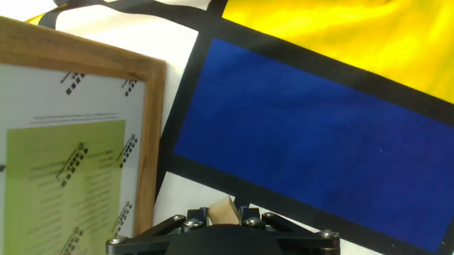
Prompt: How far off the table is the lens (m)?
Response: around 0.411 m

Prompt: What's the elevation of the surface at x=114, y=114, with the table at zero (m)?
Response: around 0.083 m

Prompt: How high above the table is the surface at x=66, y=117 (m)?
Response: around 0.146 m

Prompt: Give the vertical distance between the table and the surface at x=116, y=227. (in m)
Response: around 0.067 m

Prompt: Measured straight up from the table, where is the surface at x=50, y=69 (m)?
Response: around 0.165 m

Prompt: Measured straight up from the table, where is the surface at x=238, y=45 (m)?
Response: around 0.000 m

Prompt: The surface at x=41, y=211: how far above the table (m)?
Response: around 0.167 m

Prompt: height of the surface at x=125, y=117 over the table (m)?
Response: around 0.064 m

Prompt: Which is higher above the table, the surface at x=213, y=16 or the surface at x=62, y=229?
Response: the surface at x=62, y=229

